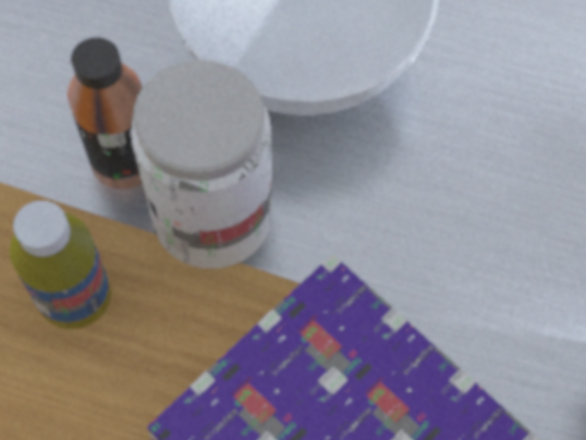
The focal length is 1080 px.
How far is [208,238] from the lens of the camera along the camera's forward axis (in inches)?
27.54

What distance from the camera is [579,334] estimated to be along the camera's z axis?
0.735m

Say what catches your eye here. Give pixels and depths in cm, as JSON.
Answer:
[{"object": "bottle", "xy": [105, 110], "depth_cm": 69.2}, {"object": "jar", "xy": [205, 162], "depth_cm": 62.6}]

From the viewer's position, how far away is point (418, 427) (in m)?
0.668

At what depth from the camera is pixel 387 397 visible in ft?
2.216

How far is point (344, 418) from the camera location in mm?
670

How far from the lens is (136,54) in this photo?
0.829 metres

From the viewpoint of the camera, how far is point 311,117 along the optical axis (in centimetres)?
80.7

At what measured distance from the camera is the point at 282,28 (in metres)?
0.836
